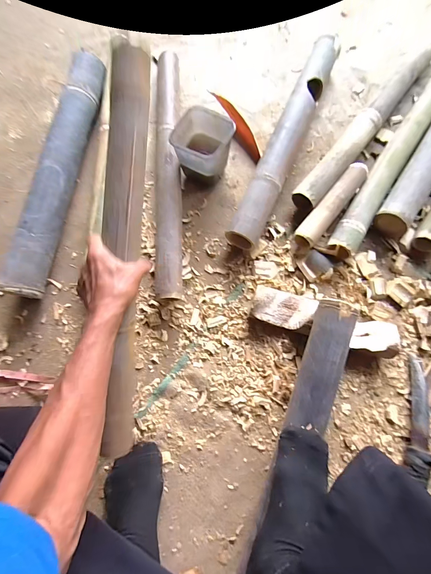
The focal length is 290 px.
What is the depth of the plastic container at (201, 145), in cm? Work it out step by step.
Endpoints: (216, 111), (188, 177)
Physical span ≈ 16.7 cm
Span in pixels = √((216 − 188)² + (177 − 111)²) = 72 px
Distance from the camera = focal length × physical span / span in pixels = 290 × 16.7 / 72 = 67.3 cm
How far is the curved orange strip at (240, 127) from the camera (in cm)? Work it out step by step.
Endpoints: (218, 94), (256, 163)
Physical span ≈ 20.5 cm
Span in pixels = √((256 − 218)² + (163 − 94)²) = 79 px
Distance from the camera = focal length × physical span / span in pixels = 290 × 20.5 / 79 = 75.3 cm
